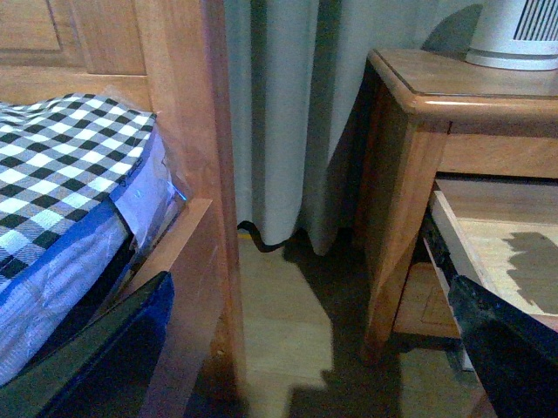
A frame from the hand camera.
The wooden bed post seen at (187, 131) on the left side of the tool? Return a boolean.
True
Along the approach direction, how far is the nightstand seen at (410, 113) past the fingertips in metres? Roughly is fine.
0.31
With 0.3 meters more along my pointing direction, would I still be short of the checked blanket seen at (60, 173)? Return a boolean.
False
How far is the nightstand seen at (410, 113) displaced sideways from the gripper fingers in metres? Roughly is fine. Positive means left.
-0.14
How far is the wooden bed post seen at (187, 131) from me, looking through this camera in metres? Roughly is fine.
0.33
